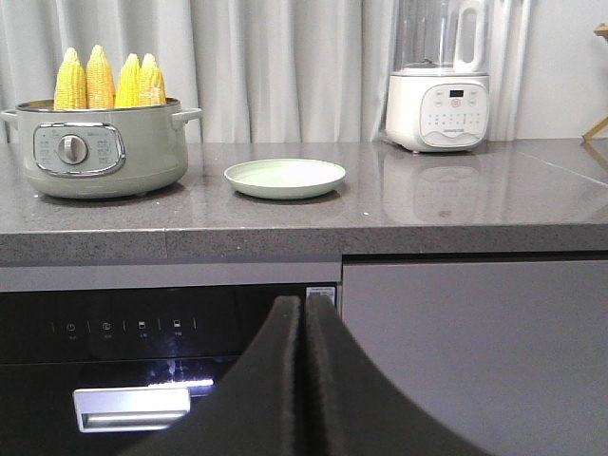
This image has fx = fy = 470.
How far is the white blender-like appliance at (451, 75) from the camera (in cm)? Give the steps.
True size ≈ 20.4 cm
Opposite edges: (391, 74), (488, 76)
Size in pixels = √((488 − 391)² + (76 − 74)²) = 97 px
Depth = focal length × true size / size in pixels = 470 × 20.4 / 97 = 98.8 cm
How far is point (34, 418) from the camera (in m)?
0.691
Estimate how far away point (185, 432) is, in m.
0.063
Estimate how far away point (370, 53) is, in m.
1.165
